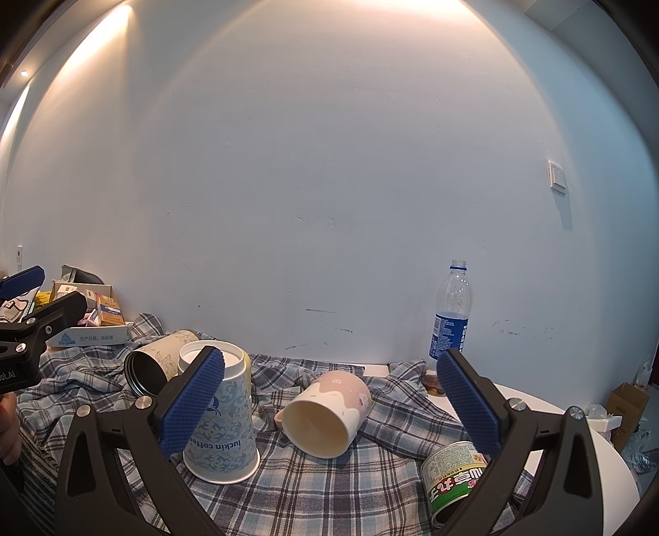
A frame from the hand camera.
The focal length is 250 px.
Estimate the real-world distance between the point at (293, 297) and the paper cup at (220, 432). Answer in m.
0.350 m.
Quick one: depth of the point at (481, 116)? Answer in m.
0.476 m.
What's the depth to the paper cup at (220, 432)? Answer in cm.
16.7 cm.
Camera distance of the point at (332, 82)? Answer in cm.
46.2 cm.
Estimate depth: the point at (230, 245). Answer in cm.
49.2 cm.
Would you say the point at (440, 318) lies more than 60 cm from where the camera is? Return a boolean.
False
